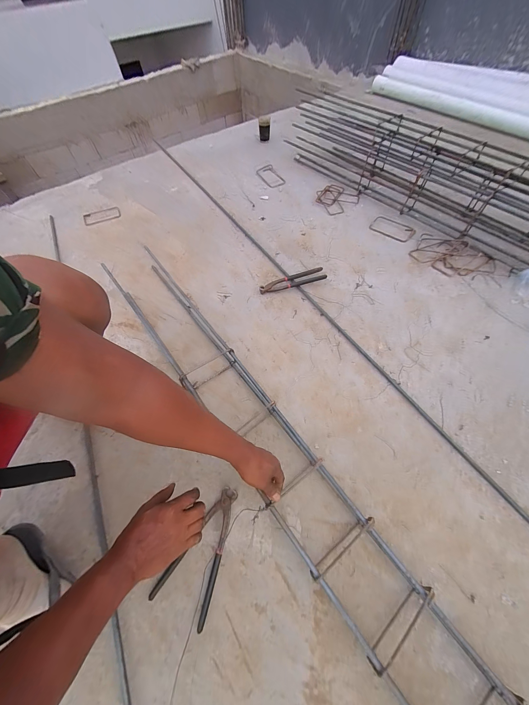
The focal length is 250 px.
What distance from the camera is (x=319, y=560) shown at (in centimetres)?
47.7

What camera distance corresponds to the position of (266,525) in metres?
0.521

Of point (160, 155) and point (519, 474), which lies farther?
point (160, 155)

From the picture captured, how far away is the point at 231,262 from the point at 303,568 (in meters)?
0.904

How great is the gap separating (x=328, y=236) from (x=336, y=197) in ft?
0.916

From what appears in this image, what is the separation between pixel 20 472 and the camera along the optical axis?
313mm

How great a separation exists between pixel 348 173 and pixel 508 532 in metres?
1.432

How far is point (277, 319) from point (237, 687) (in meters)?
0.760

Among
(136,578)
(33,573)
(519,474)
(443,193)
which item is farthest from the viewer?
(443,193)

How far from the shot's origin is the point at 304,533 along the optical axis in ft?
1.669

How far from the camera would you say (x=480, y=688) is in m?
0.399

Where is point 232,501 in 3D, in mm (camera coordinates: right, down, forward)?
(-69, 318, 533)

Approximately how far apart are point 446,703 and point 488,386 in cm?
60.1

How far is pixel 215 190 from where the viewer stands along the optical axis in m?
1.301

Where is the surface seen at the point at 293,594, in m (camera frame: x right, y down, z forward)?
(0.053, 0.449, 0.464)

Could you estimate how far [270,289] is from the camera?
841 millimetres

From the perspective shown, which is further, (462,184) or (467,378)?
(462,184)

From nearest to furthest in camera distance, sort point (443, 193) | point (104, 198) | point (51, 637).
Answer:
point (51, 637)
point (443, 193)
point (104, 198)

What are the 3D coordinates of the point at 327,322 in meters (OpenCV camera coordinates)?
(0.195, -0.092, 0.776)

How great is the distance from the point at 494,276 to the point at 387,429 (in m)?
0.684

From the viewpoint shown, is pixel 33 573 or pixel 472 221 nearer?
pixel 33 573

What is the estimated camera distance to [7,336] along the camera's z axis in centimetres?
17.5

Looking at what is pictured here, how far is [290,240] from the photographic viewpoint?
39.37 inches
